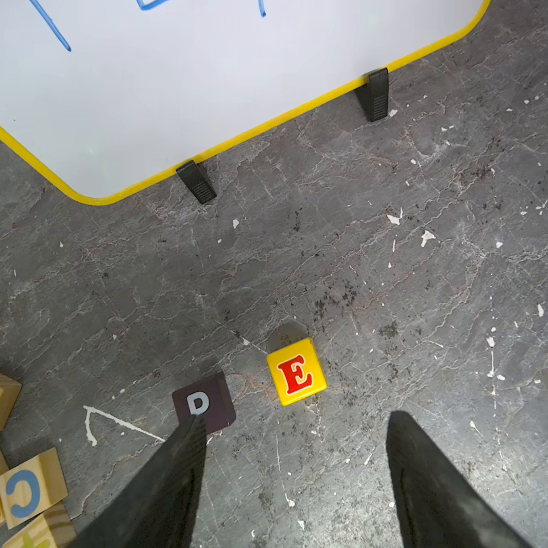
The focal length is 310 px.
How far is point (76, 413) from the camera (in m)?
0.21
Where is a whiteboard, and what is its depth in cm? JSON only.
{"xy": [115, 88], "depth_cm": 16.5}
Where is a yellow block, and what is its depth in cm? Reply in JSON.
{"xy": [33, 489], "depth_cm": 18.8}
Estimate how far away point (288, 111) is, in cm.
20.8
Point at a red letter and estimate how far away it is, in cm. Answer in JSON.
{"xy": [292, 371], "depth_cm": 18.2}
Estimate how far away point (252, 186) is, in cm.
22.4
